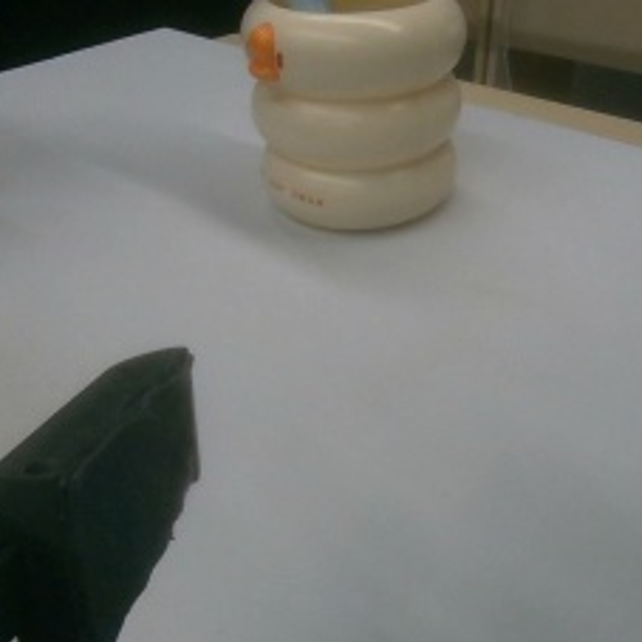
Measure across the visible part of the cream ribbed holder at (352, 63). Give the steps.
True size ≈ 9.4 cm
Opposite edges: (255, 114), (456, 114)
Apparent size = 456 − 255 = 201 px
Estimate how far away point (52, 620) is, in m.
0.065
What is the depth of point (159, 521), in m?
0.082
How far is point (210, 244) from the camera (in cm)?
30.5
